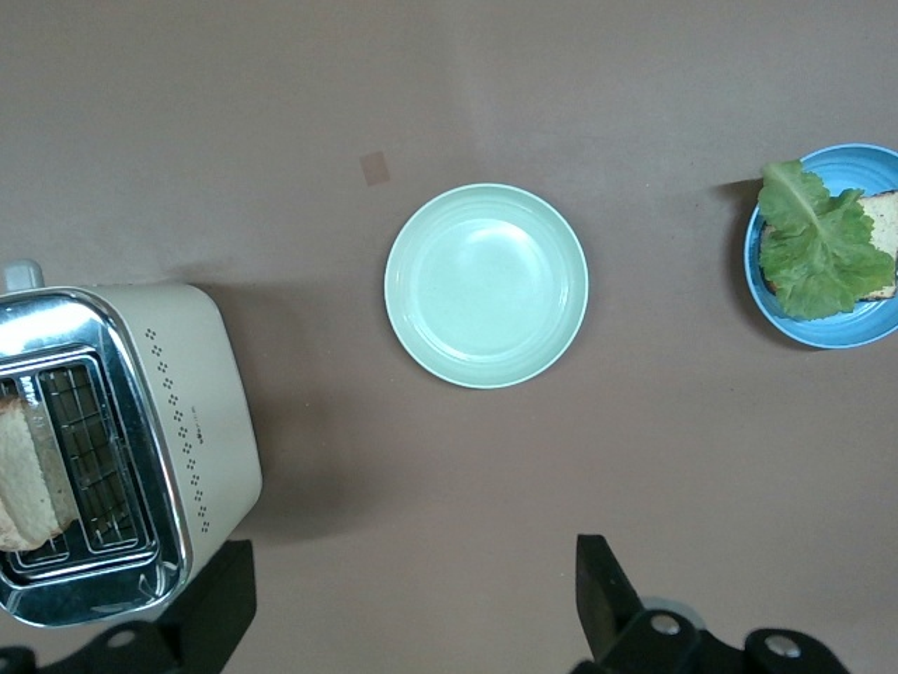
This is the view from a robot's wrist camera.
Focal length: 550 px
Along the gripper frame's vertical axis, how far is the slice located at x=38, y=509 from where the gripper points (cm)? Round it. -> down by 7cm
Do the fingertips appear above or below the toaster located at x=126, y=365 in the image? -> below
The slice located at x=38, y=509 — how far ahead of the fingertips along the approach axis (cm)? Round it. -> 21cm
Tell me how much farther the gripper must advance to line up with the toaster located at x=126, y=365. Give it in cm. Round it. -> 22cm
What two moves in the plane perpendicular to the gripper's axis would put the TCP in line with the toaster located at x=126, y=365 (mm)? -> left by 220mm; up by 27mm
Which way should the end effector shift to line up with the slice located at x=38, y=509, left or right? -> left
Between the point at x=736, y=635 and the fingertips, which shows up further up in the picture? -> the fingertips
